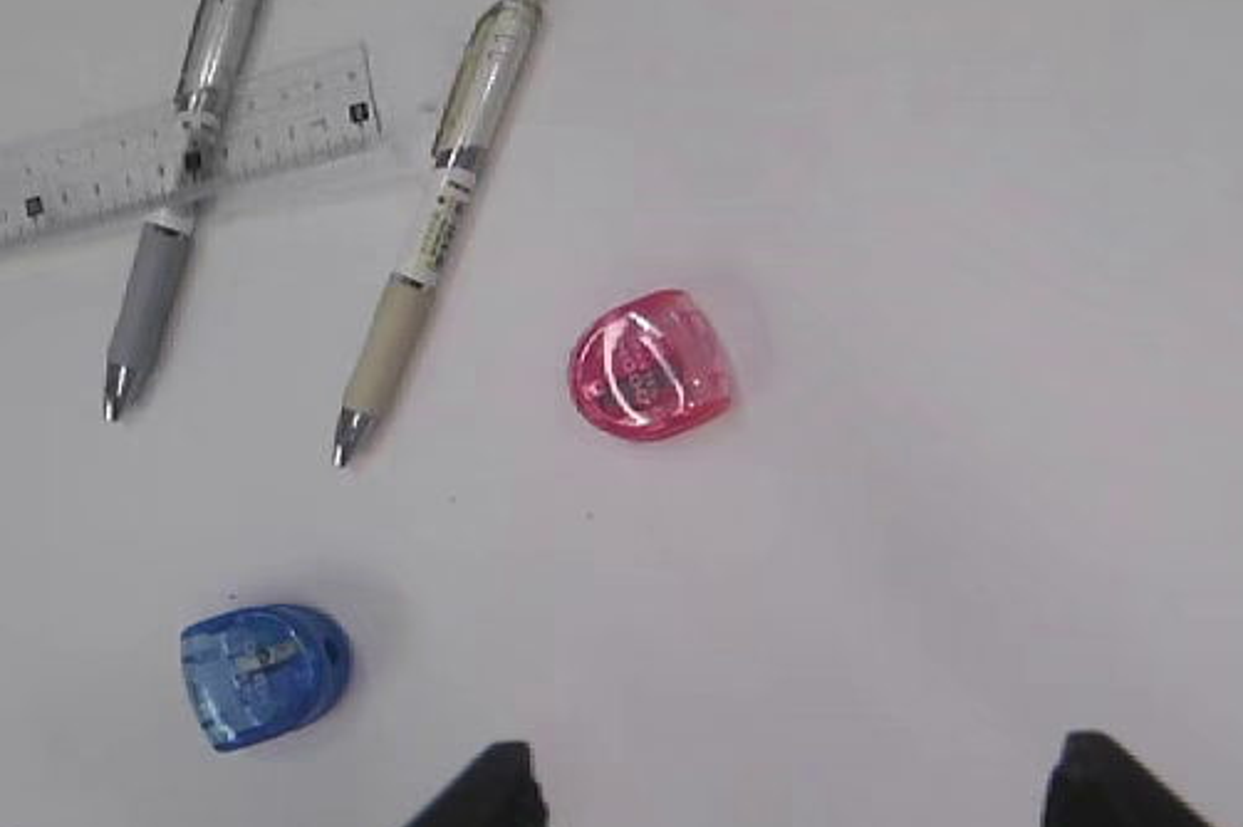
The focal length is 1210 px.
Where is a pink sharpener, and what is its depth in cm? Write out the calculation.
Pixel: (654, 365)
Opposite edges: (577, 407), (716, 338)
Size in the image = √((716 - 577)² + (407 - 338)²) = 155 px
Physical size ≈ 4.2 cm
Depth = focal length × physical size / size in the image = 1210 × 4.2 / 155 = 32.8 cm
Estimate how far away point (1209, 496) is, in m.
0.33
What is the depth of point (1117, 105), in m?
0.34
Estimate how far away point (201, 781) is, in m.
0.34
